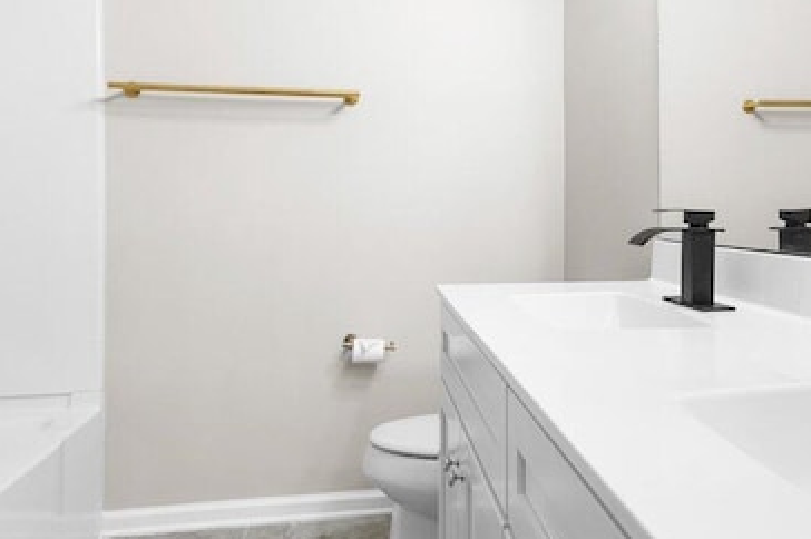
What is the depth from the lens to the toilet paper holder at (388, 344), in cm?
226.6
